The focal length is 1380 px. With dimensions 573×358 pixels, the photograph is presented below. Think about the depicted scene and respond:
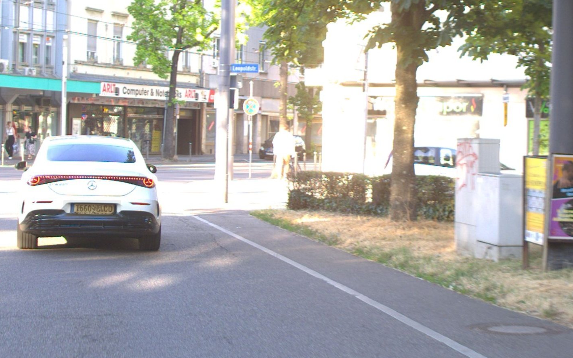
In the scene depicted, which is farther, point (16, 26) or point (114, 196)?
point (16, 26)

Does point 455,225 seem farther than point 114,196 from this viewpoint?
Yes

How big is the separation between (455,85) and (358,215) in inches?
772

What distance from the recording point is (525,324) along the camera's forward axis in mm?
11244

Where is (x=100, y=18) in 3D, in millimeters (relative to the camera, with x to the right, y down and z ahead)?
(-9921, -8522, 73611)

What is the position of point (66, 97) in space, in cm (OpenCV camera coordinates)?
(-1145, -424, 7170)

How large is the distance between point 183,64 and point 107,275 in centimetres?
5942

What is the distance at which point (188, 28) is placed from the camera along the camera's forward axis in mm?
73205

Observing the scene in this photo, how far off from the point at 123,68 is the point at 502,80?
38192 millimetres

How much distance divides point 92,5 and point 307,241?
55.1m

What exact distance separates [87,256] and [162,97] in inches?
2486

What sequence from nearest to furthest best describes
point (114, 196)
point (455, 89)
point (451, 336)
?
point (451, 336)
point (114, 196)
point (455, 89)

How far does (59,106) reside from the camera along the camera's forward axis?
2782 inches

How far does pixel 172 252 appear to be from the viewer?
57.4 feet

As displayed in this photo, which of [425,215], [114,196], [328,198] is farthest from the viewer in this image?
[328,198]

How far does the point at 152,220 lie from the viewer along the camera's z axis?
16.6 meters

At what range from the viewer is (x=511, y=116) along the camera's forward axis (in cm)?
4191

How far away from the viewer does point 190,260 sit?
53.7ft

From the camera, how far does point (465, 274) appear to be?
14.5m

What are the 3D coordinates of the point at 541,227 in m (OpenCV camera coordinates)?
(2.65, 0.50, 14.42)

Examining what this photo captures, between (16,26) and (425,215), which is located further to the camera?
(16,26)

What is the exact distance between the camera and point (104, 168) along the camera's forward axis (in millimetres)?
16501

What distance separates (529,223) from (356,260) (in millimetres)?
2422
